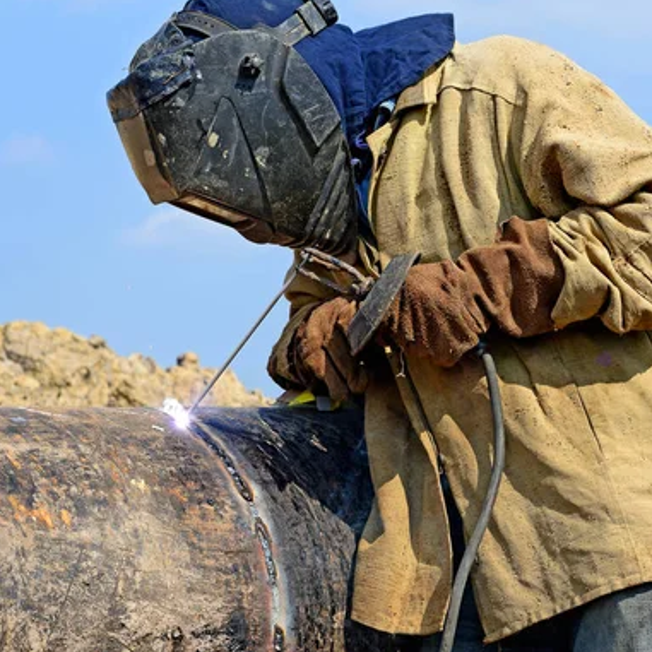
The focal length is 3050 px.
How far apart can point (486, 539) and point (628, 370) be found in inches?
15.4

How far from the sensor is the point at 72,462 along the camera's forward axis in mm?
5227

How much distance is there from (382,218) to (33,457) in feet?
3.22

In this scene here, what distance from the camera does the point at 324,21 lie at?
589 cm

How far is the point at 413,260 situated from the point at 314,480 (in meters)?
0.55

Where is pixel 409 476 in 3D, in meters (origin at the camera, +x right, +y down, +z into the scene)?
(0.16, 0.28, 5.71)

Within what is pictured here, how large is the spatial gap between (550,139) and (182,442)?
2.99 feet

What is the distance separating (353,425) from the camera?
615 centimetres

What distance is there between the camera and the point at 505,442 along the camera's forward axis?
17.9 ft

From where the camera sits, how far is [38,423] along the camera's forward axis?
5410 millimetres

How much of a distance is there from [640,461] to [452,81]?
32.6 inches

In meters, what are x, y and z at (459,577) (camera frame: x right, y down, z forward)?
(0.23, 0.43, 5.28)

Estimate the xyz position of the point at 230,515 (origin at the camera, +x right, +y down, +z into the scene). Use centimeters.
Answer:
(-17, 34, 542)

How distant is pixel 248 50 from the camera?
5.62 m

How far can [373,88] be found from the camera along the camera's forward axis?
585 cm

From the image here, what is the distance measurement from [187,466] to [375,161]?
0.73m

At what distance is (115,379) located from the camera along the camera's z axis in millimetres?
15878

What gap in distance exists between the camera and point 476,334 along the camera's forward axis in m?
5.35
